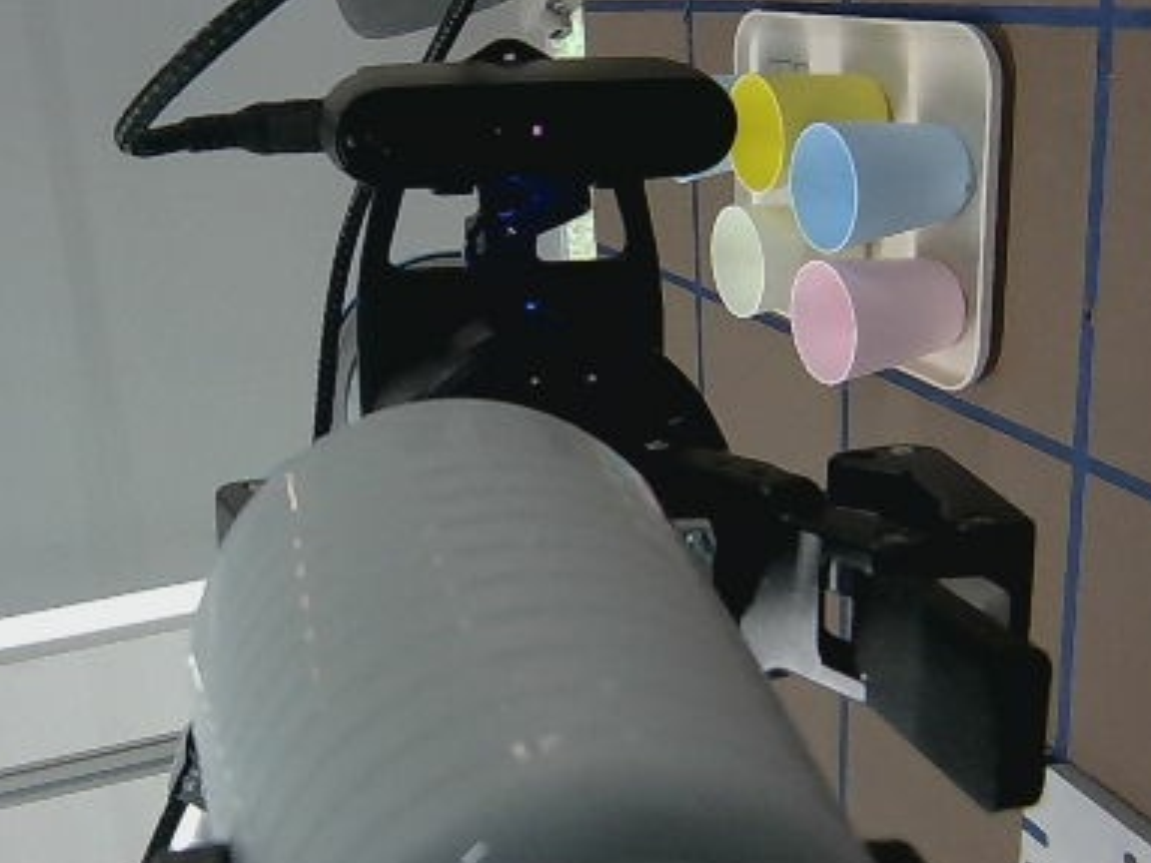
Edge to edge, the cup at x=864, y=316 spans 6.3 centimetres.
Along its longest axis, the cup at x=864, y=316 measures 10.0 centimetres.
